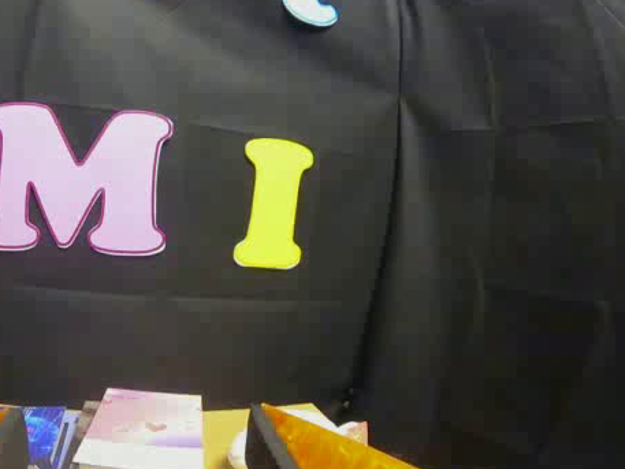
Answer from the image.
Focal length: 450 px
> how about pixel x=40, y=97, is it farther than 100 centimeters from the camera
(Y/N)
N
> Given pixel x=156, y=330 and pixel x=315, y=115, return the one farther from the camera.
Pixel x=315, y=115
> What's the depth of pixel x=159, y=107 in this frame in centimeters?
80.1 centimeters
> how much further back is pixel x=439, y=8 compared to pixel x=179, y=17
(Unit: centimeters)
25.7 centimeters
